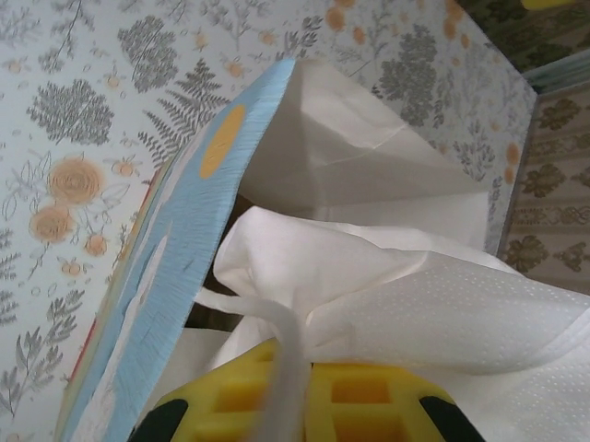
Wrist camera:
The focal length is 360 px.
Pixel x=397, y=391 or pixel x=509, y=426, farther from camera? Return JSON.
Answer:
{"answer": "pixel x=509, y=426"}
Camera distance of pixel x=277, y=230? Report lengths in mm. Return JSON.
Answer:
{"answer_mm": 88}
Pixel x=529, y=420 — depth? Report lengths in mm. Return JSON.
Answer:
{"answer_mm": 89}
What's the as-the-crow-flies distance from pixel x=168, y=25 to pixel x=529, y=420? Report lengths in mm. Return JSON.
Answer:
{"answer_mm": 403}
